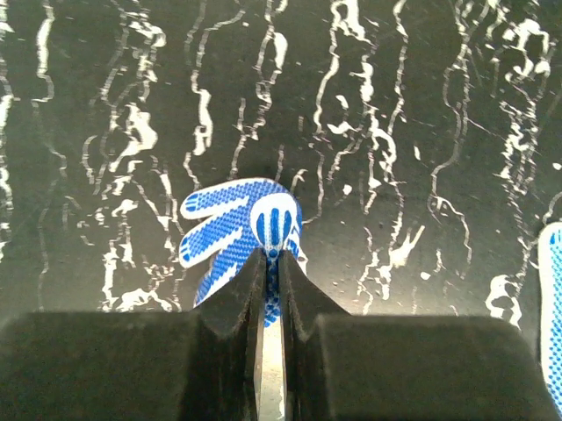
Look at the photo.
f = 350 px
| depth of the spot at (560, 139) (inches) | 9.9 |
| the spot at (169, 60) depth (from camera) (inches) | 10.9 |
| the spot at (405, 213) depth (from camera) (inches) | 10.5 |
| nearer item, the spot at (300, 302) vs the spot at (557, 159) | spot at (300, 302) |
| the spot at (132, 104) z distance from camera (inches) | 11.1 |
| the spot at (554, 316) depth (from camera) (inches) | 10.1 |
